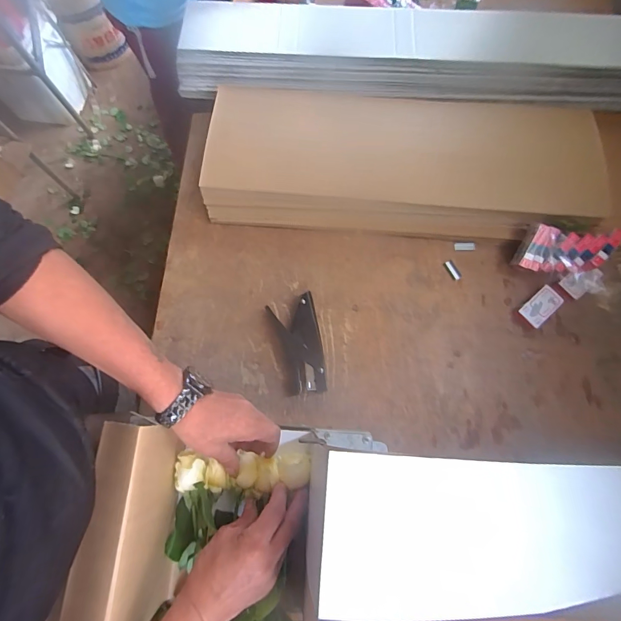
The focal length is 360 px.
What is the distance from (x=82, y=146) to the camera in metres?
1.47

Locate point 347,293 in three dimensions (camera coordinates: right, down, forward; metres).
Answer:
(0.060, -0.027, 0.581)

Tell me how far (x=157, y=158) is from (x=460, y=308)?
4.578ft

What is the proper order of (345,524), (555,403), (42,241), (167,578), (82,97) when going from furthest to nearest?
(82,97) > (555,403) > (167,578) > (42,241) > (345,524)

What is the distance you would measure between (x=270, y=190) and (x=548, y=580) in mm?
577

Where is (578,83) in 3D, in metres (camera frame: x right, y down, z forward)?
(0.477, -0.404, 0.633)

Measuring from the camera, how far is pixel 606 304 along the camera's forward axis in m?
0.57

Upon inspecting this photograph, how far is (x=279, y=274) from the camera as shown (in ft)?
1.93

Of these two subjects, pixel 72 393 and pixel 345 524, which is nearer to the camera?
pixel 345 524

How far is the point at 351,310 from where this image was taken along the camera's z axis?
57.3cm

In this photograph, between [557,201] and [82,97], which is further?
[82,97]

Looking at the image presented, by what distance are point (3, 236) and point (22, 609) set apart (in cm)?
30.0

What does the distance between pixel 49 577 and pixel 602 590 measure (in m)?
0.51

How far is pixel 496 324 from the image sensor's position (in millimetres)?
565

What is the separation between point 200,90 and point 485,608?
0.83 metres

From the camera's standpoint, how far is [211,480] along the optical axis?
1.459 ft

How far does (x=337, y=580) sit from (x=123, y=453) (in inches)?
8.96

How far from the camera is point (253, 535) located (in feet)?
1.22

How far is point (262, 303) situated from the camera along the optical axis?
22.63 inches

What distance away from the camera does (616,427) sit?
527mm

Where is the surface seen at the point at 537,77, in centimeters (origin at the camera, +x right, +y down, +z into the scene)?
(40.0, -41.1, 62.8)

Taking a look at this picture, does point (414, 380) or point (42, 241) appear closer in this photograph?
point (42, 241)

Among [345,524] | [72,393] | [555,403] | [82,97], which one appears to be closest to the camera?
[345,524]
